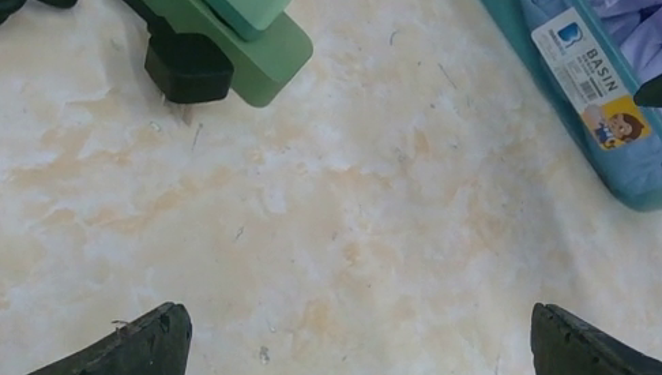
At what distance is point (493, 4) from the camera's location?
52.9 cm

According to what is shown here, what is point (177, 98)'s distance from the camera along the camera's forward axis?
0.951ft

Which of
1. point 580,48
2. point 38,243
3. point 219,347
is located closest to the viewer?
point 38,243

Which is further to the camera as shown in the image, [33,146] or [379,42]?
[379,42]

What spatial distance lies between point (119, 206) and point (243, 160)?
0.075 metres

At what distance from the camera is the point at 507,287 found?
417 mm

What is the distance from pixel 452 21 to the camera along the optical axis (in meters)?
0.498

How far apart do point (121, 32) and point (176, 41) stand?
0.041m

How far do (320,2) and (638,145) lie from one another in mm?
296

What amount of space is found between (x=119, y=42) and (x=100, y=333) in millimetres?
150

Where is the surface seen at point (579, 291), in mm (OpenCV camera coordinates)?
(204, 84, 466)

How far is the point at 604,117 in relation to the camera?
1.648ft

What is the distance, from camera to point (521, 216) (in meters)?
0.456

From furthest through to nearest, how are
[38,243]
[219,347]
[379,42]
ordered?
[379,42] > [219,347] > [38,243]

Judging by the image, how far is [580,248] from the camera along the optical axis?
1.603ft

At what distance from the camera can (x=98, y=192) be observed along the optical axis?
0.916 ft

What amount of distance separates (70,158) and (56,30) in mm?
67

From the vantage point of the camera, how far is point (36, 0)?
0.299 m

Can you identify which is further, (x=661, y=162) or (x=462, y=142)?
(x=661, y=162)

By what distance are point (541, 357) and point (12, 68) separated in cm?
26.0

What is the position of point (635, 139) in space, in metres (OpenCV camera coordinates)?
(0.261, -0.041, 0.495)

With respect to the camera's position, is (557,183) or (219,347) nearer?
(219,347)

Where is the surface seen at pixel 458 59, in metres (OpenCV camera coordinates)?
(0.104, -0.103, 0.484)
